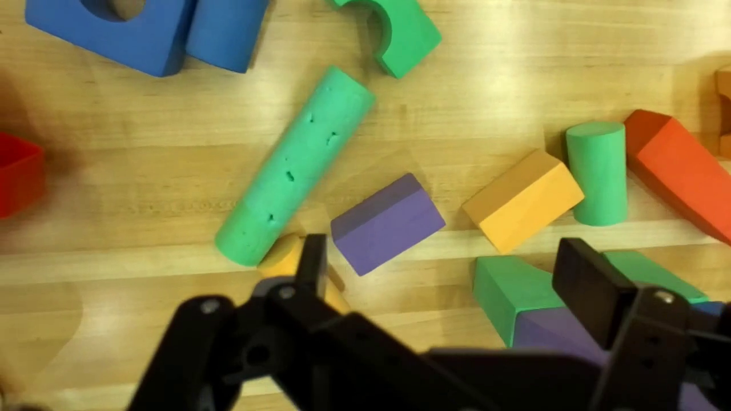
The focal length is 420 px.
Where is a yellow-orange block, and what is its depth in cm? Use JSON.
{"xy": [525, 200], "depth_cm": 30.1}
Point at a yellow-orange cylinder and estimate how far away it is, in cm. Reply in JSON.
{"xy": [284, 254], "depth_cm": 30.3}
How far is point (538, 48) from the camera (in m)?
0.303
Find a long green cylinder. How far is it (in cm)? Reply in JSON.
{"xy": [297, 165], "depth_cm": 27.5}
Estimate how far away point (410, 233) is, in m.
0.298
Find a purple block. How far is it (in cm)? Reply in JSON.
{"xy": [388, 225], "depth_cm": 29.5}
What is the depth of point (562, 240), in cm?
15.7
